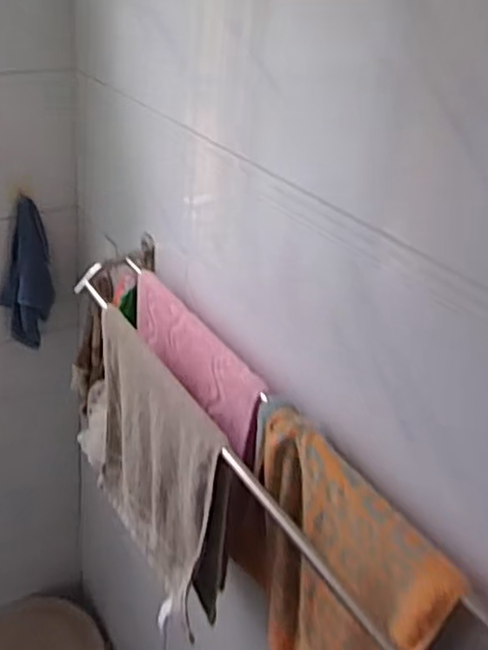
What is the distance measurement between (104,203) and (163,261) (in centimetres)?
25.2

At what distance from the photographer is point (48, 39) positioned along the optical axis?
1.19m

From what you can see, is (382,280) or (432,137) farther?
(382,280)

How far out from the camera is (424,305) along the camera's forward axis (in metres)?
0.65

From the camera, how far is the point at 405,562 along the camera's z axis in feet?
2.26

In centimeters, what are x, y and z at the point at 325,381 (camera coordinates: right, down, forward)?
(9.3, 6.0, 81.0)

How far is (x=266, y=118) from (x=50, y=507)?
1.37 meters

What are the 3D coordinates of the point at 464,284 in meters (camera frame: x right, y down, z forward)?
(0.193, -0.040, 0.608)

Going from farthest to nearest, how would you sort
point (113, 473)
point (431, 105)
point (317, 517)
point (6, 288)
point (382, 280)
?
point (6, 288) → point (113, 473) → point (317, 517) → point (382, 280) → point (431, 105)

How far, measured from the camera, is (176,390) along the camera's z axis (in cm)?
88.1

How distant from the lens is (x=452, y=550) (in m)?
0.71

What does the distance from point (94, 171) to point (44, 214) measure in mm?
159

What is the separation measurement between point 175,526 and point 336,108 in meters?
0.62

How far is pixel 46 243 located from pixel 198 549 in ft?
2.32

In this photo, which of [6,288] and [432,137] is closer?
[432,137]

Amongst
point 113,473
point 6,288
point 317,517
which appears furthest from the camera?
point 6,288

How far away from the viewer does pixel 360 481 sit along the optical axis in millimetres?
728

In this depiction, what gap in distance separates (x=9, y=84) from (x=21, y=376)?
715 millimetres

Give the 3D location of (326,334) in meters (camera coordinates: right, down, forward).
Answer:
(0.092, 0.007, 0.784)

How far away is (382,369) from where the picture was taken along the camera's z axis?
72.4 centimetres

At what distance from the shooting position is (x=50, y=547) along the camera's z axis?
186.4cm

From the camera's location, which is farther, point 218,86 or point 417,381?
point 218,86

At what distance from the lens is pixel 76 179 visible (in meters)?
1.35
